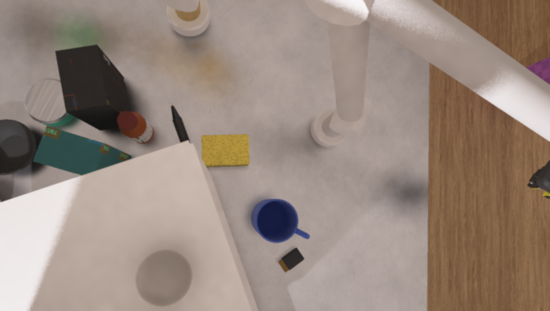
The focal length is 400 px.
[INFO] depth to the bowl at column 15, row 146: 73.0 centimetres.
[INFO] depth to the sponge at column 225, row 150: 74.4 centimetres.
[INFO] depth to the can at column 47, row 103: 71.5 centimetres.
[INFO] depth to the bottle at column 135, row 127: 65.4 centimetres.
[INFO] depth to the surface at column 372, row 70: 84.0 centimetres.
[INFO] depth to the surface at column 186, row 23: 76.4 centimetres.
[INFO] depth to the surface at column 496, row 40: 164.1 centimetres.
